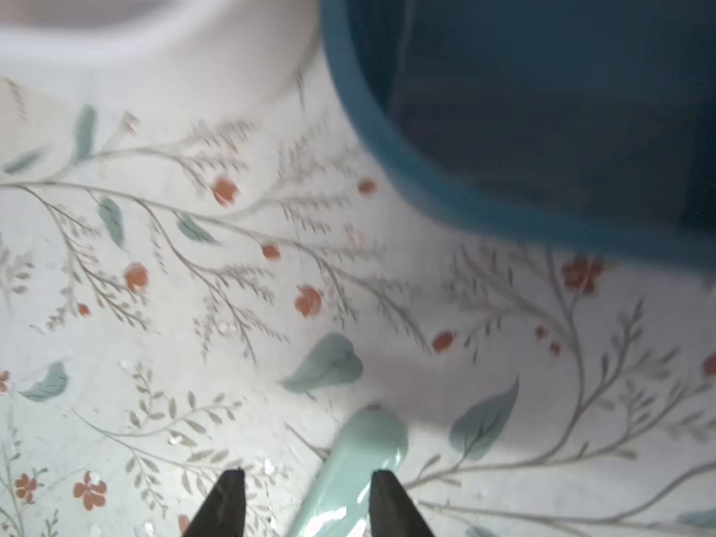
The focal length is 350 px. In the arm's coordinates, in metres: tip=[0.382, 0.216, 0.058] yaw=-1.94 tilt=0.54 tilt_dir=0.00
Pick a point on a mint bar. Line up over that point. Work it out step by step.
Mint bar: pixel (334, 502)
Going straight down, the gripper lands at: (331, 435)
Offset right in the image: about 0.001 m
Offset up in the image: about -0.024 m
Image right, in the arm's axes = (cos(yaw), sin(yaw)) = (cos(-1.94), sin(-1.94)) = (-0.361, -0.933)
Image up, in the arm's axes = (-sin(yaw), cos(yaw)) = (0.933, -0.361)
Move = offset right * image right + offset up * image up = 0.001 * (-0.361, -0.933) + (-0.024) * (0.933, -0.361) = (-0.023, 0.008) m
Goal = tip + move = (0.382, 0.216) + (-0.023, 0.008) = (0.359, 0.224) m
Distance to move = sqrt((-0.023)^2 + 0.008^2) = 0.024 m
Already lined up (within 0.02 m)? 0.024 >= 0.02, so no
